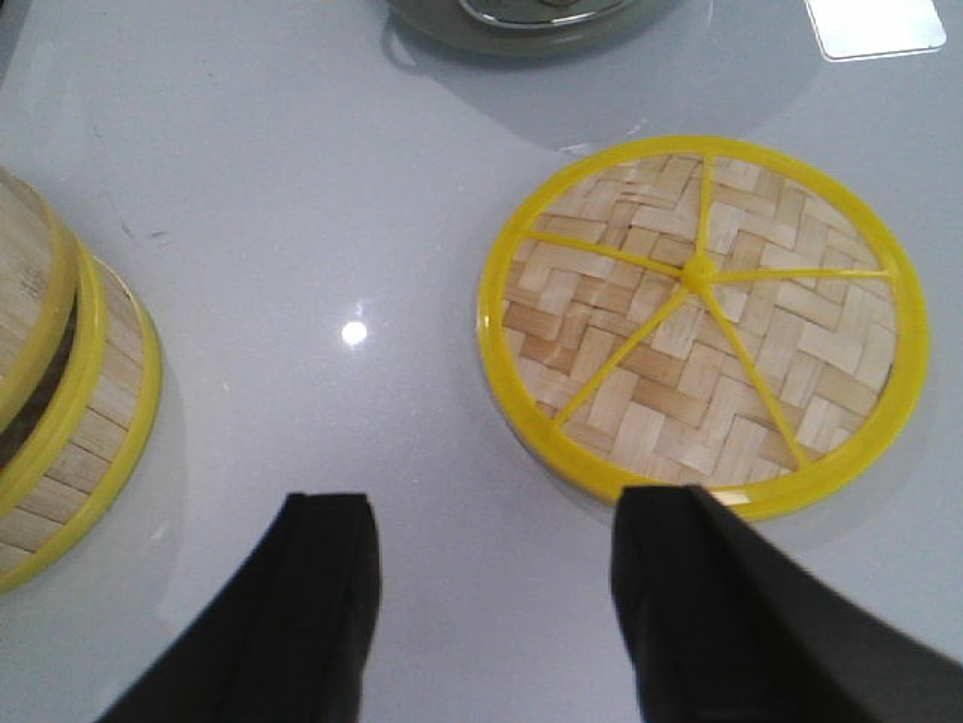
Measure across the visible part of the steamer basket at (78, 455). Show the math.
Physical size ~ 15.6 cm
Opposite edges: (31, 577), (130, 291)
Apparent size = sqrt((130 - 31)**2 + (577 - 291)**2) = 303 px
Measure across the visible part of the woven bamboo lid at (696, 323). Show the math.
Physical size ~ 21.8 cm
Opposite edges: (481, 298), (926, 350)
Apparent size = sqrt((926 - 481)**2 + (350 - 298)**2) = 448 px
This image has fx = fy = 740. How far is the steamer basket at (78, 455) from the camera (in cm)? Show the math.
Depth = focal length * physical size / apparent size = 740 * 15.6 / 303 = 38.1 cm
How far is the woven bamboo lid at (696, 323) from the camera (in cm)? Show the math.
Depth = focal length * physical size / apparent size = 740 * 21.8 / 448 = 36.0 cm
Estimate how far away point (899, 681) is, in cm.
6.5
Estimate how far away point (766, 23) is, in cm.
49.0
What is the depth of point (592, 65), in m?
0.492
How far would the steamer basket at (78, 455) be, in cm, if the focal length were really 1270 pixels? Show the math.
Depth = focal length * physical size / apparent size = 1270 * 15.6 / 303 = 65.4 cm
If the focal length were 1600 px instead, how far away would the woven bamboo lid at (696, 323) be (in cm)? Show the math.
Depth = focal length * physical size / apparent size = 1600 * 21.8 / 448 = 77.9 cm
